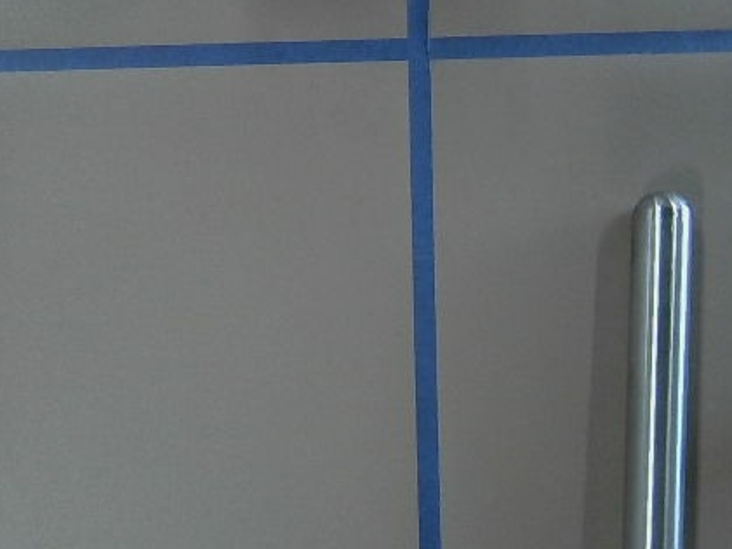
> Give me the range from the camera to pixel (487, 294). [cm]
36.4cm from the camera.
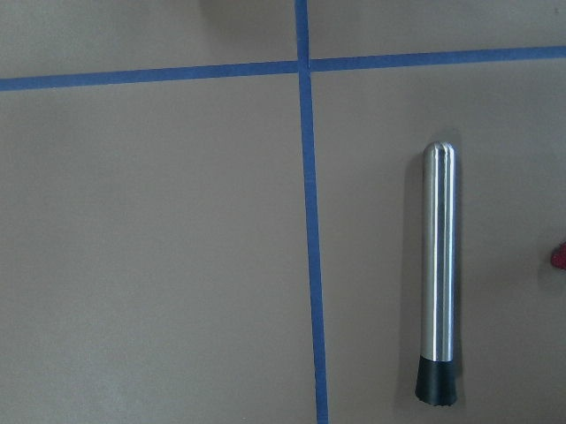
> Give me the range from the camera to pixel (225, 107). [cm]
33.4cm from the camera.
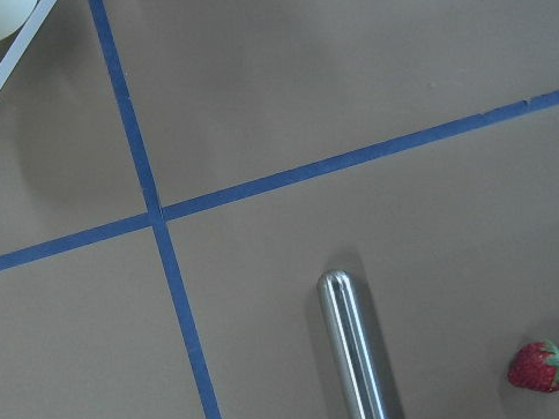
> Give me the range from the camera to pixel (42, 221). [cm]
36.1cm from the camera.
